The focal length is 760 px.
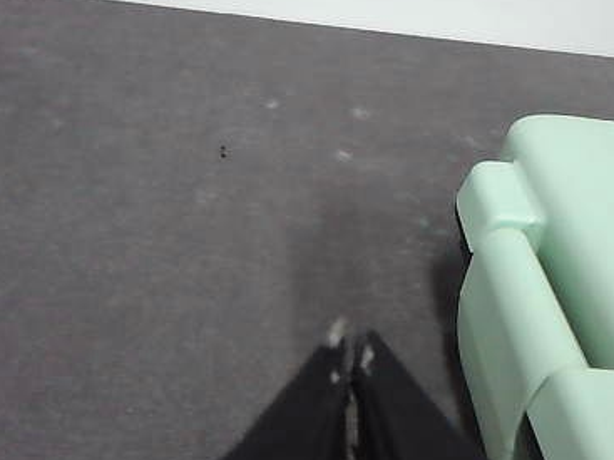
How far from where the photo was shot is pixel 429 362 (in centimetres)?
32.8

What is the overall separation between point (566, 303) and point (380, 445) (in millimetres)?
187

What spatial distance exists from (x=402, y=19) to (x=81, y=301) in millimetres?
469

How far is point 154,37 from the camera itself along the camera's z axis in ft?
2.033

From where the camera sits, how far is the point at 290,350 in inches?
12.81

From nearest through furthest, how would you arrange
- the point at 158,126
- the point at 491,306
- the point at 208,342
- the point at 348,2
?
the point at 491,306
the point at 208,342
the point at 158,126
the point at 348,2

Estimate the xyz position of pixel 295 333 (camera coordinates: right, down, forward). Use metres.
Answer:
(-0.005, 0.045, 0.335)

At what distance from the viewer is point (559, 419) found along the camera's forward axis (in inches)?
8.07

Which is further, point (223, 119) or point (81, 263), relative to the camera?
point (223, 119)

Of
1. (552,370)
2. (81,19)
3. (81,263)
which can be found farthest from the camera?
(81,19)

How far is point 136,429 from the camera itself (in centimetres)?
28.3

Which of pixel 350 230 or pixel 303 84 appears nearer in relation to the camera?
pixel 350 230

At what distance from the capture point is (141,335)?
323 millimetres

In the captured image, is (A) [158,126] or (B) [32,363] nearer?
(B) [32,363]

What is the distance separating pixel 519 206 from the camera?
0.287 m

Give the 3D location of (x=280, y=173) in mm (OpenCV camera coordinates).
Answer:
(-16, -34, 452)

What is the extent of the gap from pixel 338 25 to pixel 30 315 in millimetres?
466

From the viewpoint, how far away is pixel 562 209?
0.278m

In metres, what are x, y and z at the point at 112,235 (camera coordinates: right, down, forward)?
(-0.095, 0.002, 0.381)

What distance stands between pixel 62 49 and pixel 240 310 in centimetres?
32.5

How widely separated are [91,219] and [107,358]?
101 mm

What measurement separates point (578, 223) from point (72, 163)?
284 mm

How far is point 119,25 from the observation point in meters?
0.633
